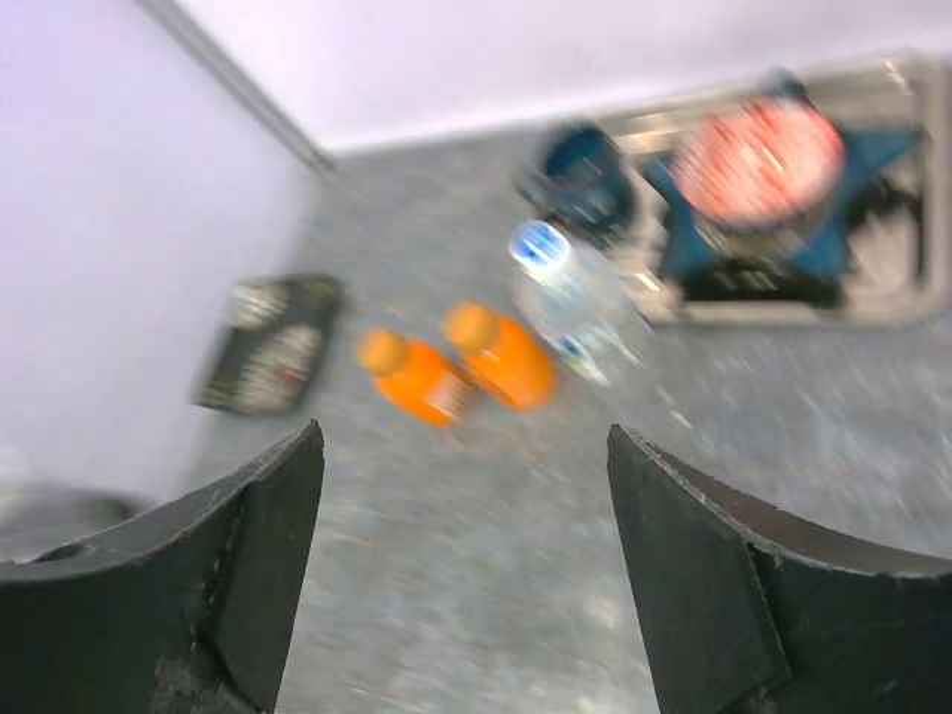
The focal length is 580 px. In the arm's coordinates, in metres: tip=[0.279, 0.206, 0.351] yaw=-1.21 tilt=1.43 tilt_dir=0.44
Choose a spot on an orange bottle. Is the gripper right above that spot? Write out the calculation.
Orange bottle: pixel (503, 357)
Spot straight below the gripper: (707, 607)
Gap right in the image ≈ -0.107 m
Gap up in the image ≈ 0.187 m
Image right, in the arm's axes = (cos(yaw), sin(yaw)) = (cos(-1.21), sin(-1.21)) = (0.353, -0.936)
Image up, in the arm's axes = (-sin(yaw), cos(yaw)) = (0.936, 0.353)
Move = gap right × image right + gap up × image up = -0.107 × (0.353, -0.936) + 0.187 × (0.936, 0.353) = (0.137, 0.166) m
New position = tip + move = (0.279, 0.206) + (0.137, 0.166) = (0.416, 0.372) m
Distance to move = √(0.137² + 0.166²) = 0.215 m
Lined up (within 0.02 m)? 0.215 ≥ 0.02, so no
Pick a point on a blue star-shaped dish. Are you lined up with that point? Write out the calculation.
Blue star-shaped dish: pixel (821, 259)
Spot straight below the gripper: (707, 607)
Gap right in the image ≈ 0.135 m
Gap up in the image ≈ 0.225 m
Image right, in the arm's axes = (cos(yaw), sin(yaw)) = (cos(-1.21), sin(-1.21)) = (0.353, -0.936)
Image up, in the arm's axes = (-sin(yaw), cos(yaw)) = (0.936, 0.353)
Move = gap right × image right + gap up × image up = 0.135 × (0.353, -0.936) + 0.225 × (0.936, 0.353) = (0.258, -0.047) m
New position = tip + move = (0.279, 0.206) + (0.258, -0.047) = (0.537, 0.159) m
Distance to move = √(0.258² + (-0.047)²) = 0.262 m
Lined up (within 0.02 m)? 0.262 ≥ 0.02, so no
